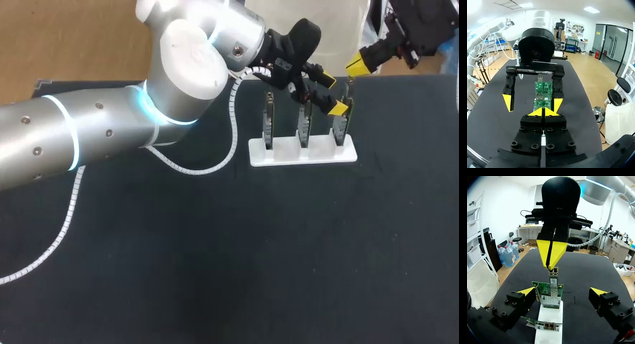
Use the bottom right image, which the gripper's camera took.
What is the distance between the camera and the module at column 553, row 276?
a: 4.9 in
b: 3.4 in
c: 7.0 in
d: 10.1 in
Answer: a: 4.9 in
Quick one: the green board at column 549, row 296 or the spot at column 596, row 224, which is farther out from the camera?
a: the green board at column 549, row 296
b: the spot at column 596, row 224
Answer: b: the spot at column 596, row 224
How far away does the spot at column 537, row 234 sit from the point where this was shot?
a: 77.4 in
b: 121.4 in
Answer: b: 121.4 in
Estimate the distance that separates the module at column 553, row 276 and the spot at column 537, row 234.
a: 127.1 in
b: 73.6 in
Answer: a: 127.1 in
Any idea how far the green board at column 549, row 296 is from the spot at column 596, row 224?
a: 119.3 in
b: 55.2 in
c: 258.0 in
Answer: a: 119.3 in
